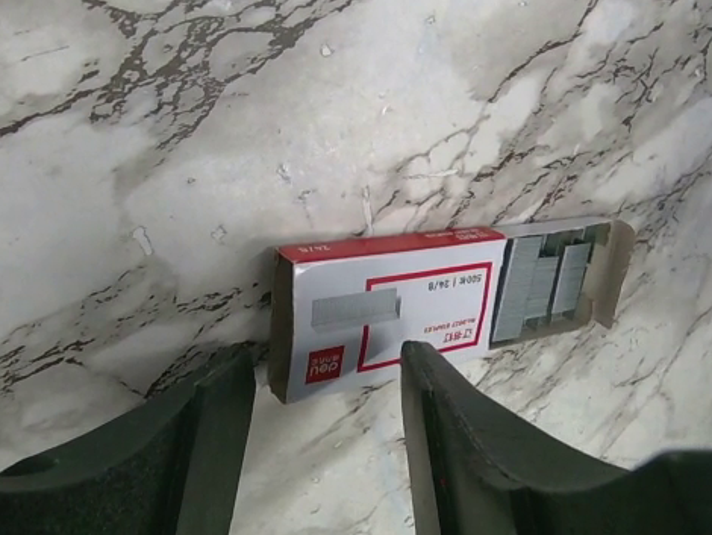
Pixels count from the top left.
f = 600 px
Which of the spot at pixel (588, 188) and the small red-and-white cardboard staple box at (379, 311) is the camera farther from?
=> The spot at pixel (588, 188) is deeper.
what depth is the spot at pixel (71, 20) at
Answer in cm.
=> Roughly 10.9 cm.
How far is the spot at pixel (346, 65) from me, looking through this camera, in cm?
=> About 13.9 cm from the camera.
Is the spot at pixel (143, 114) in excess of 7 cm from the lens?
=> yep
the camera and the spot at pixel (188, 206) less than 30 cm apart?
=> yep
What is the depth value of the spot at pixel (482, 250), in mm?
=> It's 166 mm away.
